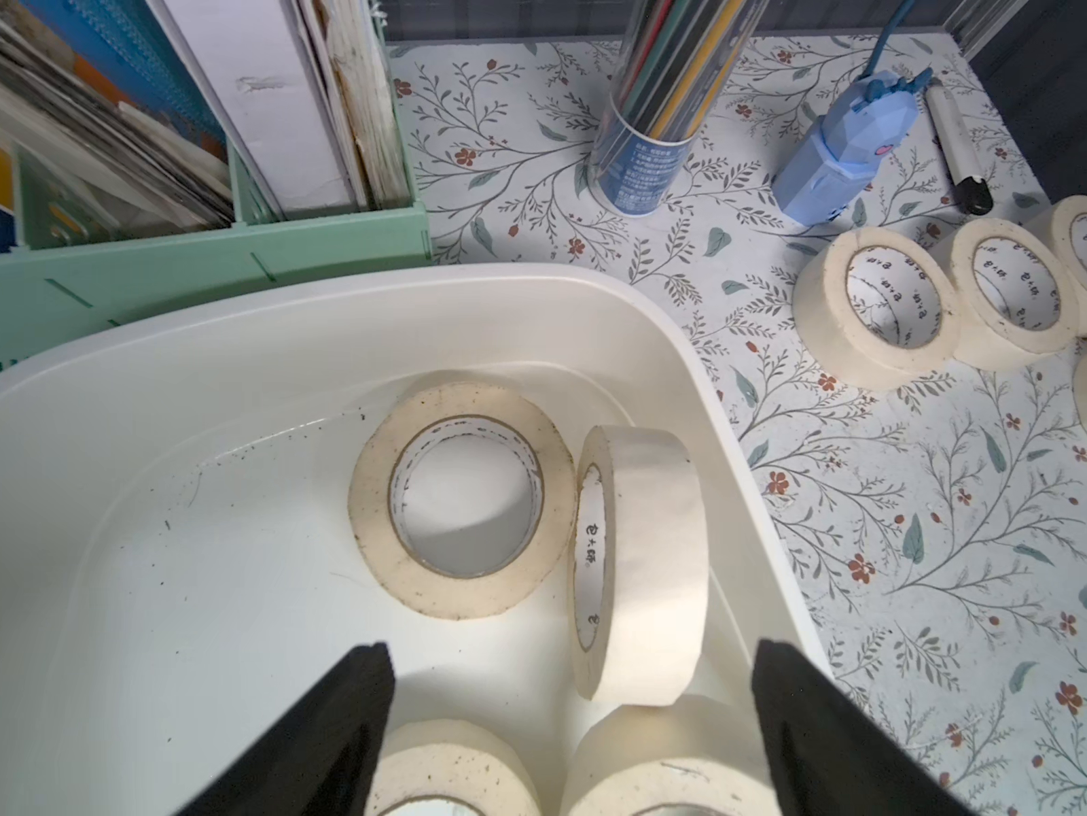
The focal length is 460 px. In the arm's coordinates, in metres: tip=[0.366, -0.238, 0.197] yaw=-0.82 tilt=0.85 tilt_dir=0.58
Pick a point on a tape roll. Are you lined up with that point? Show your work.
Tape roll: at (868, 296)
Spot straight below the gripper: (508, 619)
Error right in the image ≈ 0.289 m
Error up in the image ≈ 0.227 m
Image right, in the arm's axes = (cos(yaw), sin(yaw)) = (cos(-0.82), sin(-0.82)) = (0.682, -0.731)
Image up, in the arm's axes = (-sin(yaw), cos(yaw)) = (0.731, 0.682)
Move = error right · image right + error up · image up = 0.289 · (0.682, -0.731) + 0.227 · (0.731, 0.682) = (0.363, -0.056) m
Target = tip + move = (0.366, -0.238) + (0.363, -0.056) = (0.729, -0.294) m
Distance to move = √(0.363² + (-0.056)²) = 0.367 m
Lined up (within 0.02 m)? 0.367 ≥ 0.02, so no
